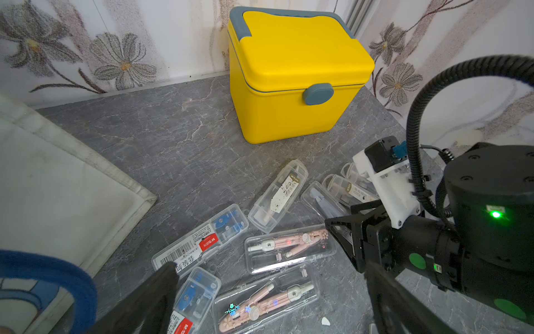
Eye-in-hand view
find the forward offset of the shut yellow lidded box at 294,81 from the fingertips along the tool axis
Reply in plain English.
The gripper's remaining advance to be level with the shut yellow lidded box at 294,81 is 20.8 cm.

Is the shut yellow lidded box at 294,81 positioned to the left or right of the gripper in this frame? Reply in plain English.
The side of the gripper that the shut yellow lidded box at 294,81 is on is the right.

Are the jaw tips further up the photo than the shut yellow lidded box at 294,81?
No.

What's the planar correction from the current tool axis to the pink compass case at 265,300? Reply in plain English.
The lateral and vertical move bringing the gripper in line with the pink compass case at 265,300 is 0.8 cm left and 16.5 cm down.

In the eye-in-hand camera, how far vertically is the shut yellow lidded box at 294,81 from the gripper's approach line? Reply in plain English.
In tool coordinates, the vertical delta from the gripper's pointing axis to the shut yellow lidded box at 294,81 is 6.9 cm up.

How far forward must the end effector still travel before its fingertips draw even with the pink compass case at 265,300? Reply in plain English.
The fingertips would draw even with the pink compass case at 265,300 after a forward move of 7.8 cm.

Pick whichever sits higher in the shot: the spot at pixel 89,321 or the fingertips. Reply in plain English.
The fingertips are higher in the shot.

